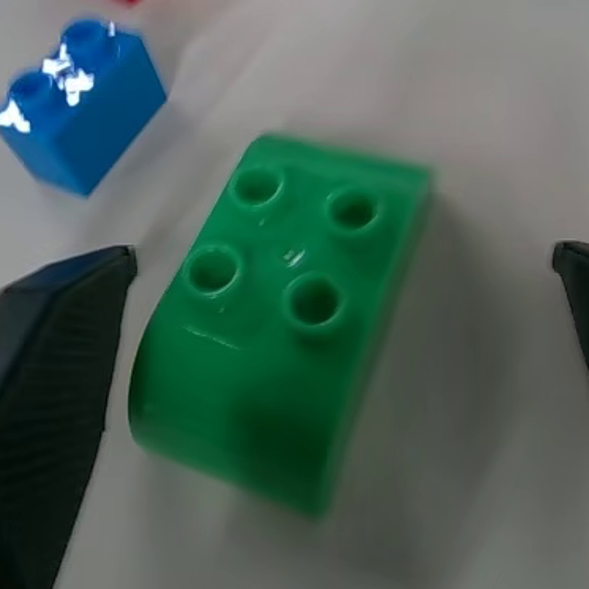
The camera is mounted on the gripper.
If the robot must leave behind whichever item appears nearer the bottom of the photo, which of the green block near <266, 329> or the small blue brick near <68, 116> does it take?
The small blue brick.
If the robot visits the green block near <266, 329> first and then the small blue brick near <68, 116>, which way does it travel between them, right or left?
Left.
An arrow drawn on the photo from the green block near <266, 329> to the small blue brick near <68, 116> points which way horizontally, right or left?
Left.
